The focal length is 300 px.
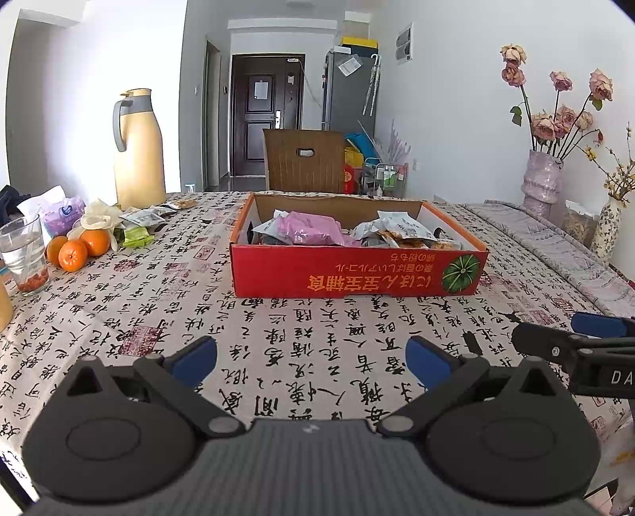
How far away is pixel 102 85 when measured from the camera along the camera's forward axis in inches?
79.25

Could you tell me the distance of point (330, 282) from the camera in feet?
1.115

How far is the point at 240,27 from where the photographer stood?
131.75 inches

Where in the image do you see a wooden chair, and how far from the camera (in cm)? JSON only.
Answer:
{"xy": [304, 159], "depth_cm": 128.9}

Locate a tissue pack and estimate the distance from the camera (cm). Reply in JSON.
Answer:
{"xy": [64, 214], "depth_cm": 39.8}

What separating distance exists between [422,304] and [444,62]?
1.760 metres

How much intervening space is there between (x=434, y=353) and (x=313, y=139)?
4.371 feet

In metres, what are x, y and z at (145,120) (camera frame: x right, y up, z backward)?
(-0.401, 0.351, -0.573)

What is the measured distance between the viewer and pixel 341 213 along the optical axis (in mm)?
535

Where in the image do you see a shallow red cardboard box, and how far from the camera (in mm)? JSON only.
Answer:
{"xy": [349, 274], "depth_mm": 336}

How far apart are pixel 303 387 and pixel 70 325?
278 mm

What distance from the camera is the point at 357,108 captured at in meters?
2.838

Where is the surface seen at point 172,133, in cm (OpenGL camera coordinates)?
(-132.5, 125.3, -239.0)

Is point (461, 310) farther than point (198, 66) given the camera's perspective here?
No

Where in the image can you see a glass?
(26,254)

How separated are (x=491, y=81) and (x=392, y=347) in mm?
1385

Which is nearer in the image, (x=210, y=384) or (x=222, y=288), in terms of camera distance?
(x=210, y=384)

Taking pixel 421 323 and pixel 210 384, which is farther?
pixel 421 323

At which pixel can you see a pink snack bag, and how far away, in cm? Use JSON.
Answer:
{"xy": [306, 230], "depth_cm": 36.7}

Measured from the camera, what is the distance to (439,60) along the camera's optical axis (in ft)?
4.630

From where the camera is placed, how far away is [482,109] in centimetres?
110.9

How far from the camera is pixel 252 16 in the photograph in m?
3.191

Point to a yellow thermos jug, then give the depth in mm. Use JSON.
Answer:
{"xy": [139, 155], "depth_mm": 588}
